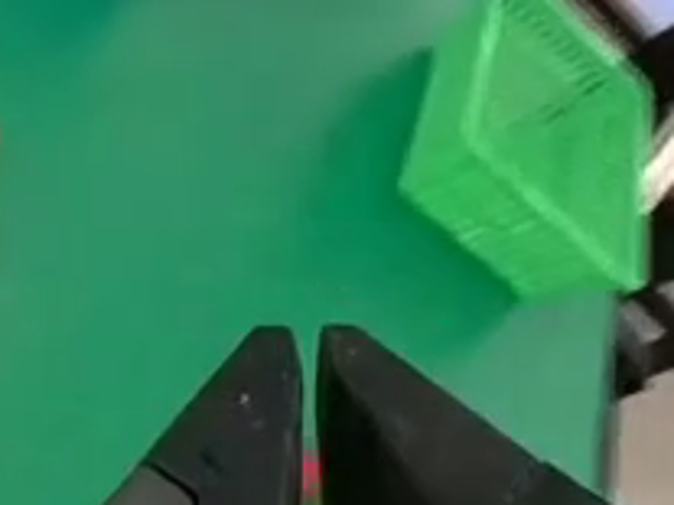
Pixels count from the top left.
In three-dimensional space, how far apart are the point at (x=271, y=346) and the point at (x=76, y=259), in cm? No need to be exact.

Just about 26 cm.

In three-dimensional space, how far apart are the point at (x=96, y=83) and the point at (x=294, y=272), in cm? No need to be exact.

Just about 11 cm.

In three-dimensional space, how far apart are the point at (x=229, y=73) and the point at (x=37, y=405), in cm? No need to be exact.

Just about 18 cm.

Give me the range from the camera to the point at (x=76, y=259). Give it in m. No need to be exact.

0.35 m from the camera.

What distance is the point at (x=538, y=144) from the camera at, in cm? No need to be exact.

The camera is 57 cm from the point at (x=538, y=144).

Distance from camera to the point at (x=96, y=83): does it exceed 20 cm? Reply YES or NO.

YES

